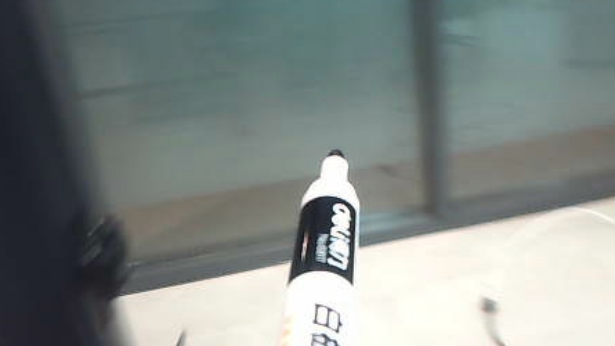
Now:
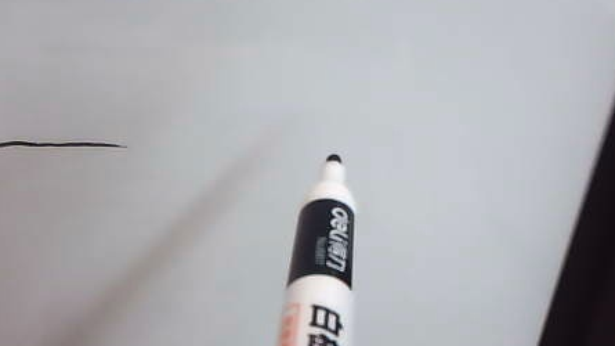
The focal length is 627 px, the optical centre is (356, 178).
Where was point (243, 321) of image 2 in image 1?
out of view
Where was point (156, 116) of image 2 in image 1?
out of view
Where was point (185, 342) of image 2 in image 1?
out of view
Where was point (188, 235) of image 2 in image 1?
out of view
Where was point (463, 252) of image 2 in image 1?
out of view
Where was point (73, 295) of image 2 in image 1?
out of view
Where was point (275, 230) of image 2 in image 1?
out of view
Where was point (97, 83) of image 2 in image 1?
out of view
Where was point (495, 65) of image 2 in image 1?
out of view
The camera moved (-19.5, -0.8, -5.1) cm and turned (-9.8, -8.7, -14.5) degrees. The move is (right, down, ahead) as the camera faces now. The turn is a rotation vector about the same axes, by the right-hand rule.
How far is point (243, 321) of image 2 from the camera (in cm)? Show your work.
Same point in image 1: out of view, so can't triangulate
Depth by eye ~ 32.5 cm
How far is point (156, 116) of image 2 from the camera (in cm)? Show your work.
Same point in image 1: out of view, so can't triangulate
Depth by eye ~ 26.7 cm
